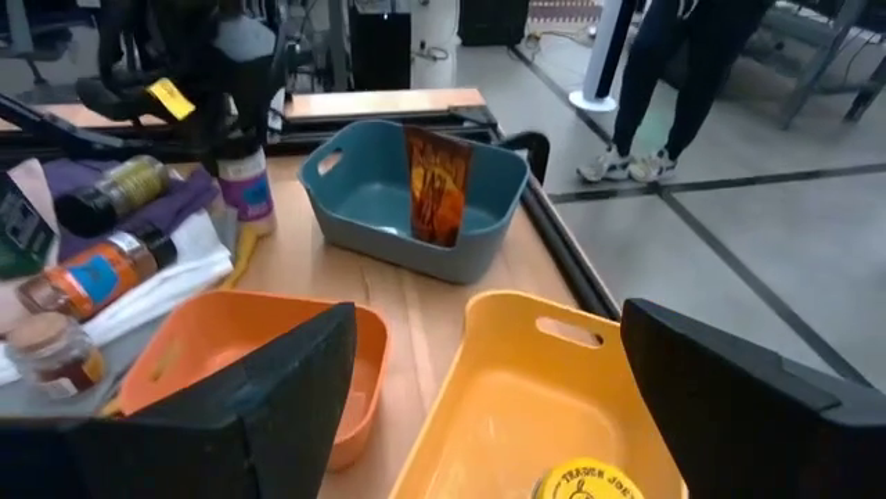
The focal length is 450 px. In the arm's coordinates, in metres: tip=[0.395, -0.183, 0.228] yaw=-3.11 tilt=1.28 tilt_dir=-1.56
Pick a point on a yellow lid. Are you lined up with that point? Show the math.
Yellow lid: at (583, 478)
Where the gripper would land, going straight down: below the image
Offset right in the image ≈ 0.060 m
Offset up in the image ≈ 0.020 m
Image right, in the arm's axes = (cos(yaw), sin(yaw)) = (cos(-3.11), sin(-3.11)) = (-1.000, -0.032)
Image up, in the arm's axes = (-sin(yaw), cos(yaw)) = (0.032, -1.000)
Move = offset right × image right + offset up × image up = 0.060 × (-1.000, -0.032) + 0.020 × (0.032, -1.000) = (-0.059, -0.022) m
Target = tip + move = (0.395, -0.183) + (-0.059, -0.022) = (0.336, -0.205) m
Distance to move = √((-0.059)² + (-0.022)²) = 0.063 m
Lined up (within 0.02 m)? 0.063 ≥ 0.02, so no
